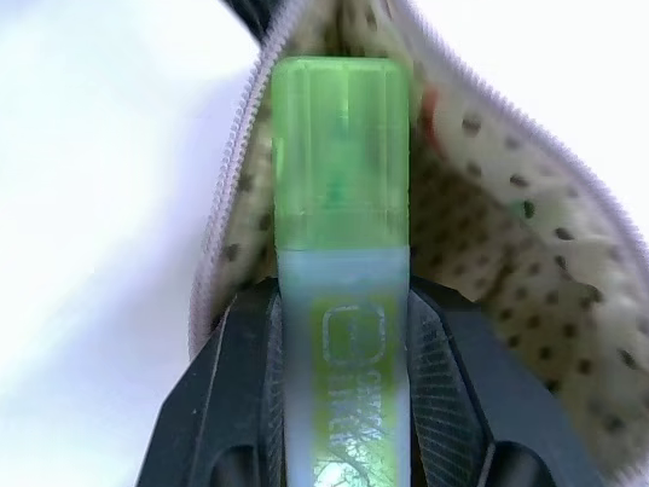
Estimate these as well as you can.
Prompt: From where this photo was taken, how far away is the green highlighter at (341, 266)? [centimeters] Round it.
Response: About 9 cm from the camera.

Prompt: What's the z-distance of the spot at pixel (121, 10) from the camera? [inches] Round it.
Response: Depth: 8 in.

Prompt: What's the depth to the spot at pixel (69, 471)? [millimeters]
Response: Maybe 147 mm.

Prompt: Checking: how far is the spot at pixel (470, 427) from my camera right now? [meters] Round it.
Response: It's about 0.06 m away.

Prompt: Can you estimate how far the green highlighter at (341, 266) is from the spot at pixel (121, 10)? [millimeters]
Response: I'd say 175 mm.

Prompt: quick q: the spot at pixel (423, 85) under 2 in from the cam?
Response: no

